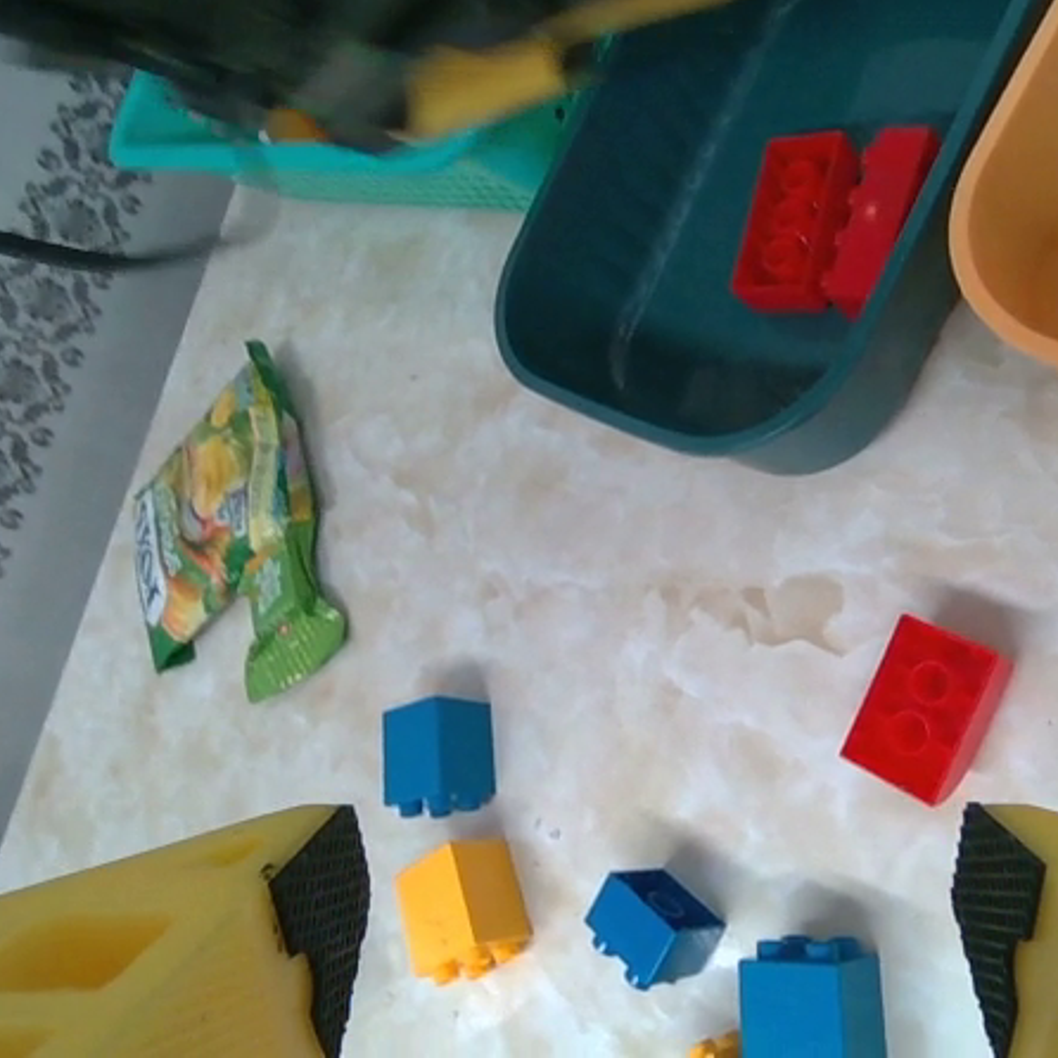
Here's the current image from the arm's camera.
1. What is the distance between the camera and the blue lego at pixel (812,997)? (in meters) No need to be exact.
~0.26 meters
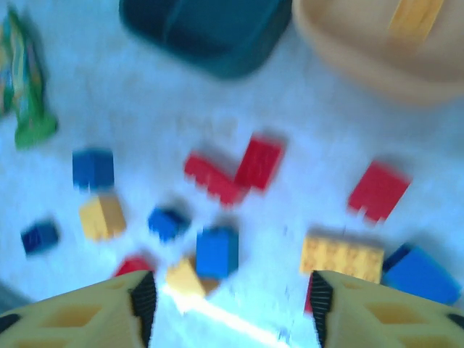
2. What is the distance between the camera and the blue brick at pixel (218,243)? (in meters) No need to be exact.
~0.26 meters
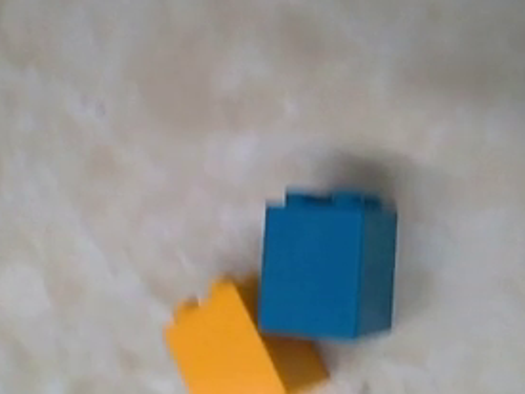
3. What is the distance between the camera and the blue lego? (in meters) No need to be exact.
~0.22 meters
